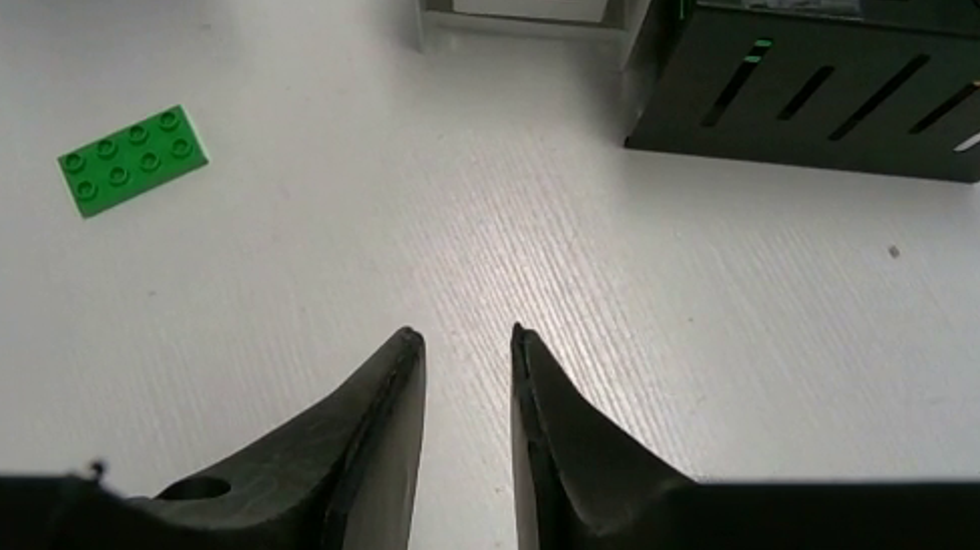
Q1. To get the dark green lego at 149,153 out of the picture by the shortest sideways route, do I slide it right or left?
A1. left

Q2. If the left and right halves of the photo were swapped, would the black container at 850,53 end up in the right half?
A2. no

